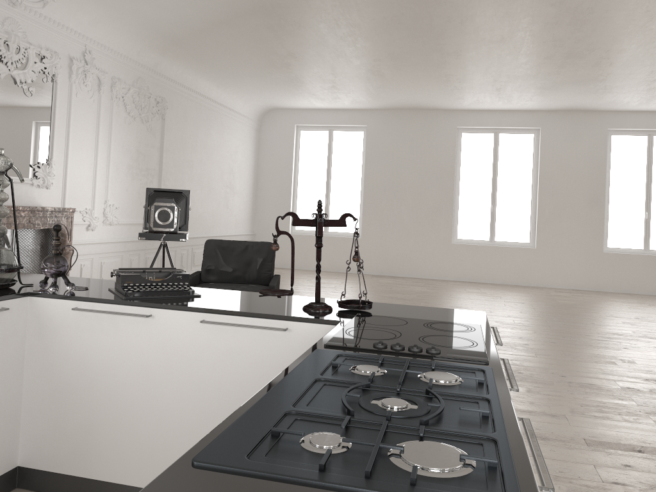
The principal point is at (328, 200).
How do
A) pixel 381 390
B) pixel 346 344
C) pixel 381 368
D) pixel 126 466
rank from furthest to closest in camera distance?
pixel 126 466, pixel 346 344, pixel 381 368, pixel 381 390

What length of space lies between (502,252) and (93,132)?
28.6ft

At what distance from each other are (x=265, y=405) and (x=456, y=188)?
12049 millimetres

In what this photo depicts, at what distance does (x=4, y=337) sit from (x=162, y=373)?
2.33 ft

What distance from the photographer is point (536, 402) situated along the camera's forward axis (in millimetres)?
4182

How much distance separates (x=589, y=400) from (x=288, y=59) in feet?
22.2

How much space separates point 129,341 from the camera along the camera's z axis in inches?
96.7

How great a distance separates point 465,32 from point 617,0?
1.86m

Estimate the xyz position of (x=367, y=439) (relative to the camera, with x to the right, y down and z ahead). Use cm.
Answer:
(7, 45, 106)

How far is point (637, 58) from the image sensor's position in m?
8.26

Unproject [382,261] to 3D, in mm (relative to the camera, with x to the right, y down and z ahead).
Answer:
(1258, 1401, 13005)

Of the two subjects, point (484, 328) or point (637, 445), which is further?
point (637, 445)

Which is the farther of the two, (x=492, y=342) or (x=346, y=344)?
(x=492, y=342)

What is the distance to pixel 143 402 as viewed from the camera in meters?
2.43

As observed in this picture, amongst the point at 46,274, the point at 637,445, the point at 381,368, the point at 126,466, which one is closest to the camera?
the point at 381,368

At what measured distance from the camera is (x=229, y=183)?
1216cm

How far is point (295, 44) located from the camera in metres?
8.41

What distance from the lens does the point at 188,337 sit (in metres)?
2.39

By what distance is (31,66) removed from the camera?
6.44 m

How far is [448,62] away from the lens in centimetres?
896

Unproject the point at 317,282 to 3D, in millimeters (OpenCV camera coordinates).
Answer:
(-47, 359, 2492)

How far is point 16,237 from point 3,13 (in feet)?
14.5

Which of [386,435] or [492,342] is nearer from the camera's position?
[386,435]
